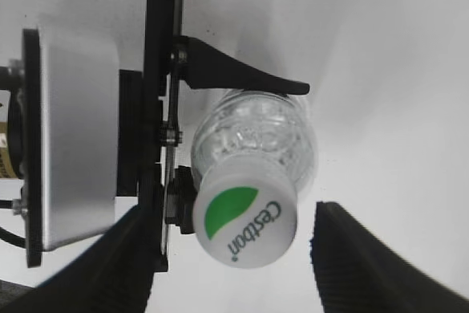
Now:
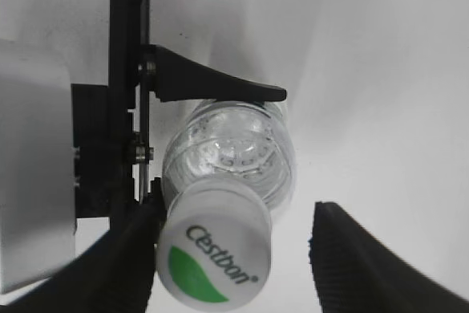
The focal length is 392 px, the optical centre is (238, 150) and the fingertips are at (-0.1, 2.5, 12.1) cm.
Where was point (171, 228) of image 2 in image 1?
[207, 192]
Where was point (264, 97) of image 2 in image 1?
[287, 90]
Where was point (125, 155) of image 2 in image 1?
[156, 137]
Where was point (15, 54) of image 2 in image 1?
[72, 30]
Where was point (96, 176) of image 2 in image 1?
[130, 155]
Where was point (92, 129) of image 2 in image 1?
[129, 111]
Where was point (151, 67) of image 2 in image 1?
[183, 56]
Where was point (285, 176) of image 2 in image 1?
[307, 164]
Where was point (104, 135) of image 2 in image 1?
[138, 117]
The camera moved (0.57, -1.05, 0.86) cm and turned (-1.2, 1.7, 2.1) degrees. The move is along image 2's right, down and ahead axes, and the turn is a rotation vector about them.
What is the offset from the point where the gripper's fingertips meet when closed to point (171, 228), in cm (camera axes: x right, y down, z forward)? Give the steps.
Same point in image 1: (207, 192)
Lens distortion: small
Without the rotation = (207, 192) rotated by (1.2, -1.7, -2.1) degrees = (197, 185)
Shift in y = 185 - 228 = -43 px
Pixels from centre = 185 - 150 = 35 px
Depth = (focal length · move down - pixels from centre · move ahead) / shift = (392 · (-1.05) - 35 · 0.86) / (-43) = (-411.6 - 30.1) / (-43) = -441.7 / (-43) = 10.3 cm
Right of the camera = (x - centre x) · depth / focal length = (171 - 238) · 10.3 / 392 = -1.8 cm
Down from the camera = (y - centre y) · depth / focal length = (228 - 150) · 10.3 / 392 = 2.0 cm
Offset = (right, down, depth) - fingertips = (-1.8, 2.0, 10.3) - (-0.1, 2.5, 12.1) = (-1.7, -0.5, -1.8) cm
Between the fingers? maybe
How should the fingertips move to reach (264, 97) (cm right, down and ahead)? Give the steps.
Same point in image 1: (287, 90)
Lens distortion: small
Without the rotation = (287, 90) rotated by (1.2, -1.7, -2.1) degrees = (273, 80)
Shift in y = 80 - 97 = -17 px
Pixels from centre = 80 - 150 = -70 px
Depth = (focal length · move down - pixels from centre · move ahead) / shift = (392 · (-1.05) - (-70) · 0.86) / (-17) = (-411.6 - (-60.2)) / (-17) = -351.4 / (-17) = 20.7 cm
Right of the camera = (x - centre x) · depth / focal length = (264 - 238) · 20.7 / 392 = 1.4 cm
Down from the camera = (y - centre y) · depth / focal length = (97 - 150) · 20.7 / 392 = -2.8 cm
Offset = (right, down, depth) - fingertips = (1.4, -2.8, 20.7) - (-0.1, 2.5, 12.1) = (1.5, -5.3, 8.6) cm
Between the fingers? no
